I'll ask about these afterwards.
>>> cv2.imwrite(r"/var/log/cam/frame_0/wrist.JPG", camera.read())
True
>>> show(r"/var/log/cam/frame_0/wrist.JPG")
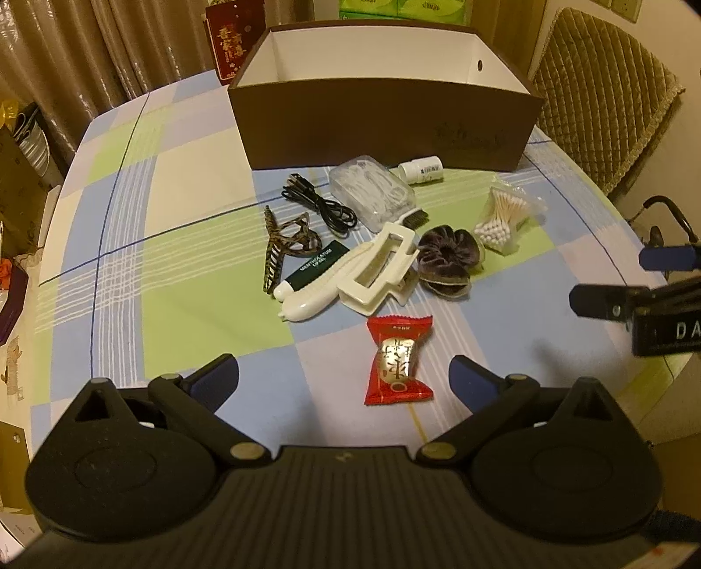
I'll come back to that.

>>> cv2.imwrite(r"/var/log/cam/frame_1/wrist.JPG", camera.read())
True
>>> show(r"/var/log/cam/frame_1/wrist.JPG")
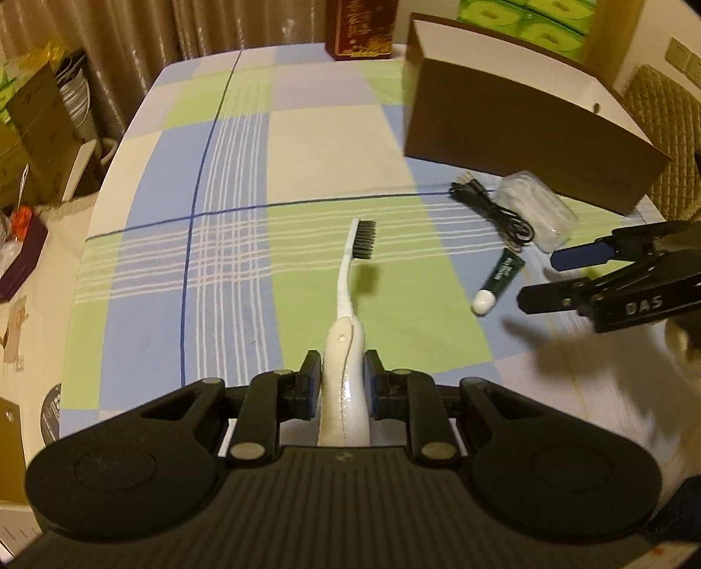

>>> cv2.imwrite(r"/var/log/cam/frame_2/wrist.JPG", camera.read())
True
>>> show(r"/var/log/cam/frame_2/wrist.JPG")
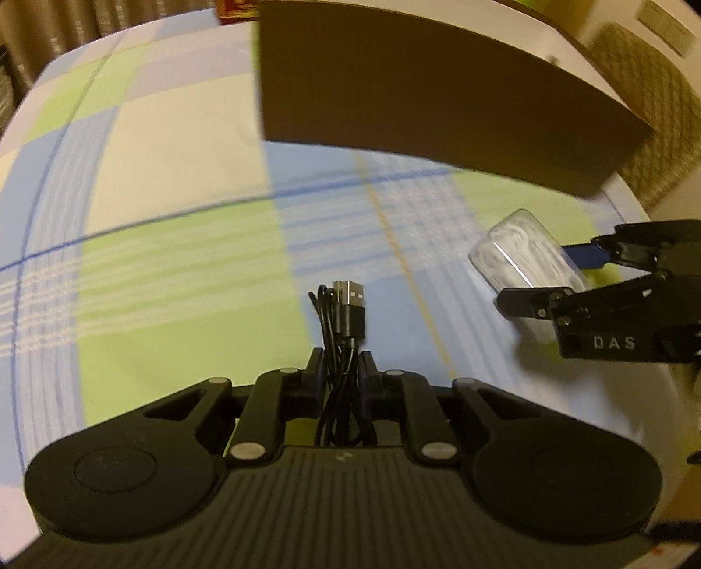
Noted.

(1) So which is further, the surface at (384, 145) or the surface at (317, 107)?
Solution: The surface at (384, 145).
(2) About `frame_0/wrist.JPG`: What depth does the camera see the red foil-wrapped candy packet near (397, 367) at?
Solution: Approximately 23.4cm.
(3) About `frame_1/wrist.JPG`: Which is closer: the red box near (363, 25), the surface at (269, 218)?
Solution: The surface at (269, 218).
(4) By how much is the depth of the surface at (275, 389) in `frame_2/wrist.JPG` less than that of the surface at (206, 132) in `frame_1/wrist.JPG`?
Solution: 26.2cm.
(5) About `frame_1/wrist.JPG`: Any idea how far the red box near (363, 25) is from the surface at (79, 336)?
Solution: Approximately 57.8cm.
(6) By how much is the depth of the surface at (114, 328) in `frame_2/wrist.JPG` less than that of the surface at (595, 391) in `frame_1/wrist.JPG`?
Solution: 3.7cm.
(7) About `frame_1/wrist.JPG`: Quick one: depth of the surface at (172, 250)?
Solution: Approximately 26.3cm.
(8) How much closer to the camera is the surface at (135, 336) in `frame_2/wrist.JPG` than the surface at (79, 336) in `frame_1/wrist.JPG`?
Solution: 3.8cm.
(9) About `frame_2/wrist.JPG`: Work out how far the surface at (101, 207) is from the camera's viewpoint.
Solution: Approximately 19.9cm.
